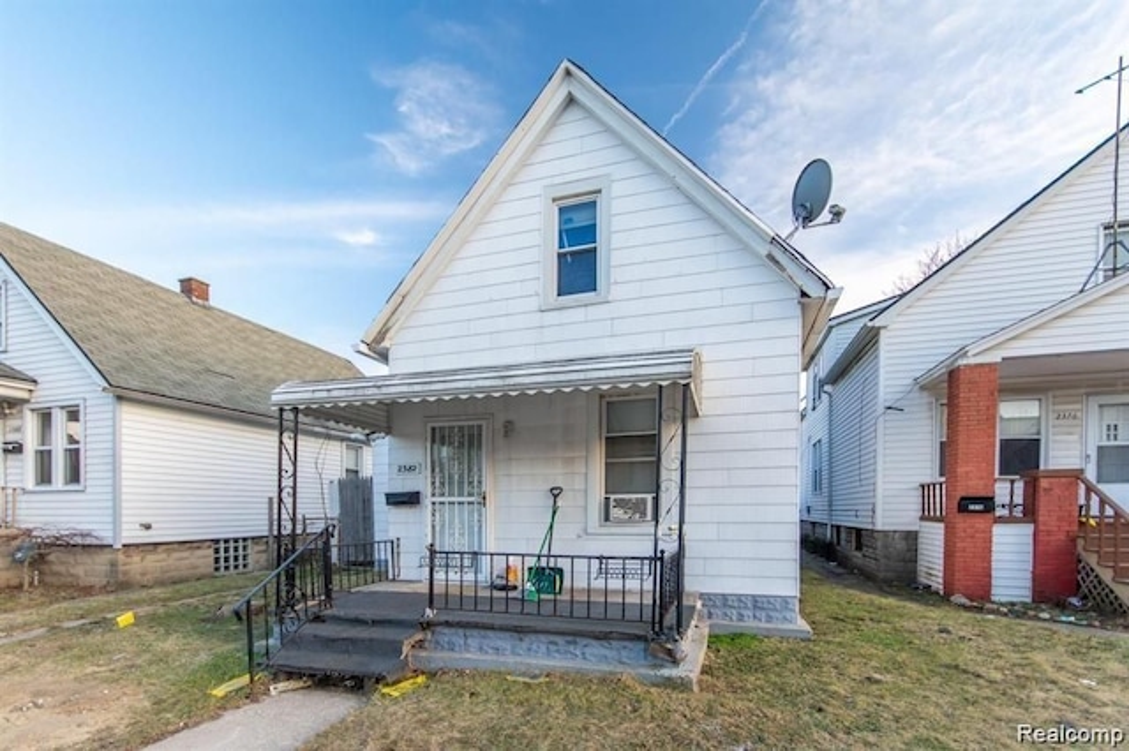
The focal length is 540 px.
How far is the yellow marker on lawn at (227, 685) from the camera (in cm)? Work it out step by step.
Opposite edges: (209, 695), (250, 675)
Real span ≈ 42.0 cm
Span in pixels = √((250 − 209)² + (695 − 675)²) = 46 px
Distance from the camera = focal length × real span ÷ span in pixels = 540 × 42.0 ÷ 46 = 493.0 cm
